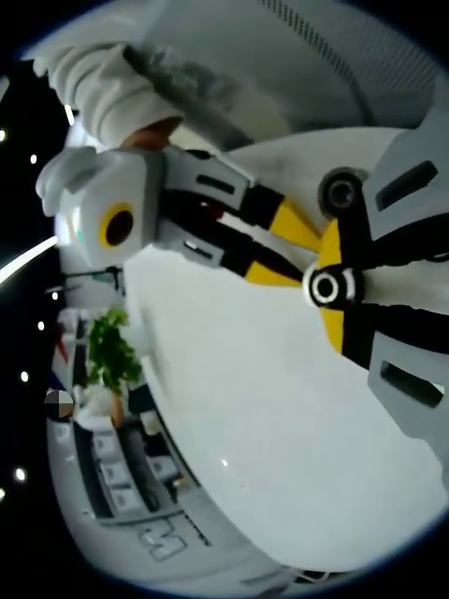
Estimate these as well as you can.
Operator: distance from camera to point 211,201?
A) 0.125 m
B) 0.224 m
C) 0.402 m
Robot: A)
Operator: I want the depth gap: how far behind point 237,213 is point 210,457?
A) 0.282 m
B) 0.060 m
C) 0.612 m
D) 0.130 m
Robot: A)
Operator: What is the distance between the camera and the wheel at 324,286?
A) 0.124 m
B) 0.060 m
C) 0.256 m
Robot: A)
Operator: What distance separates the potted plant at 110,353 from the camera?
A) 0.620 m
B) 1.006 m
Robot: A)
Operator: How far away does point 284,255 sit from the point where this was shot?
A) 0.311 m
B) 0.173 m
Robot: B)
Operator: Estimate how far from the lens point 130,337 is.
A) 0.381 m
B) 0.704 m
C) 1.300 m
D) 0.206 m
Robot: B)
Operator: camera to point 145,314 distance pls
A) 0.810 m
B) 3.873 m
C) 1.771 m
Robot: A)
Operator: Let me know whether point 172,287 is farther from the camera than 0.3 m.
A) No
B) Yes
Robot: B)
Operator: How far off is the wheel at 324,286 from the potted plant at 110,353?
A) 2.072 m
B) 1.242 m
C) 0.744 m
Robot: C)
